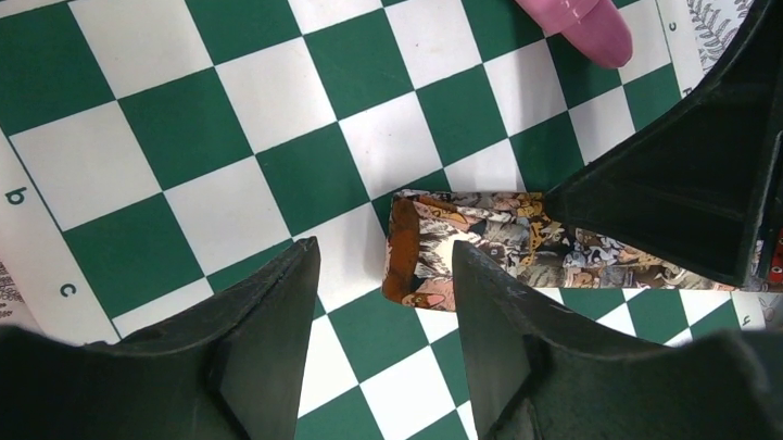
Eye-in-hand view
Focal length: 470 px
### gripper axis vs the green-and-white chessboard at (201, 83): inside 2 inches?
nope

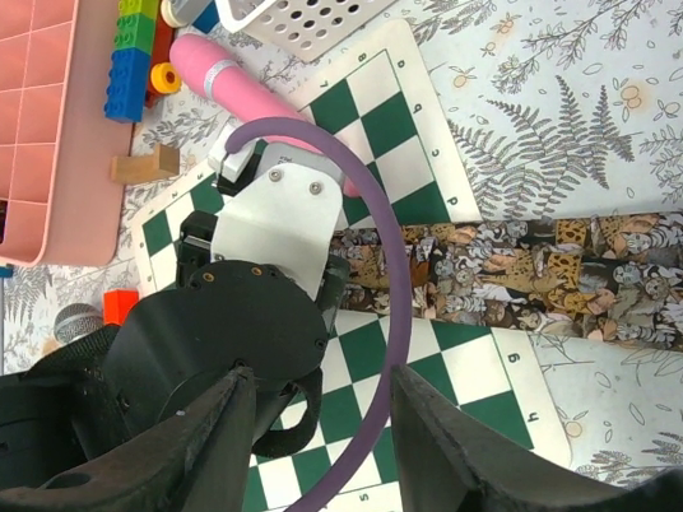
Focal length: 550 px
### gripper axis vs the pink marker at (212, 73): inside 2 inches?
nope

